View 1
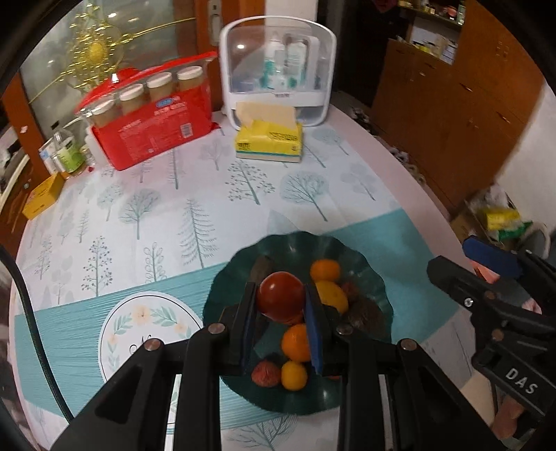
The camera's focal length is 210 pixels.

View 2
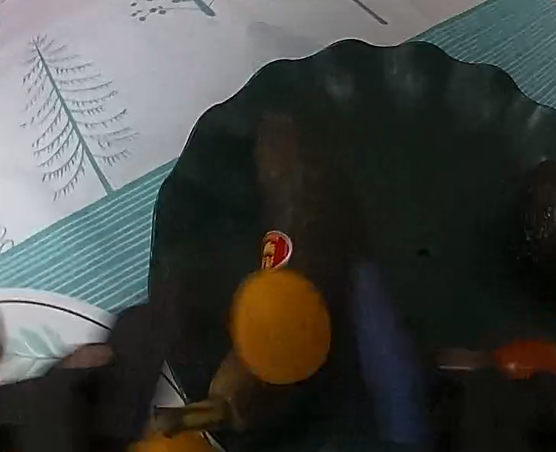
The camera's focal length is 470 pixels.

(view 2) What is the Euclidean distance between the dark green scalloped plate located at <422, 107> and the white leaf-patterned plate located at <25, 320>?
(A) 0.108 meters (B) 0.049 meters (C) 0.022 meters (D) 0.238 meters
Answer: D
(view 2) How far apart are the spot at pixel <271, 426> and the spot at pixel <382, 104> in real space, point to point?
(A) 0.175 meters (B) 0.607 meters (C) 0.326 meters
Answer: A
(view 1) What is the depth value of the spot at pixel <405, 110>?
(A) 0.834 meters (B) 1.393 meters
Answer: B
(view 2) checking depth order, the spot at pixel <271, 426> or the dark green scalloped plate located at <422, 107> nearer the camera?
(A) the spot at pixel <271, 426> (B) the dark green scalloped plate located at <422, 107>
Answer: A
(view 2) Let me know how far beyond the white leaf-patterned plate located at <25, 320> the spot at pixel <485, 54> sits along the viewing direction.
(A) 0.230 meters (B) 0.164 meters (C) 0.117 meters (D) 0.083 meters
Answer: D
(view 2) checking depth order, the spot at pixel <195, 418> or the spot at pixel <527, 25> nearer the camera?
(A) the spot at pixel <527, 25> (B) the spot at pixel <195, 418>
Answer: B
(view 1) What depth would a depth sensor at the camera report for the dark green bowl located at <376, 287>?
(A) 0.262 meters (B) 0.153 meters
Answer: A
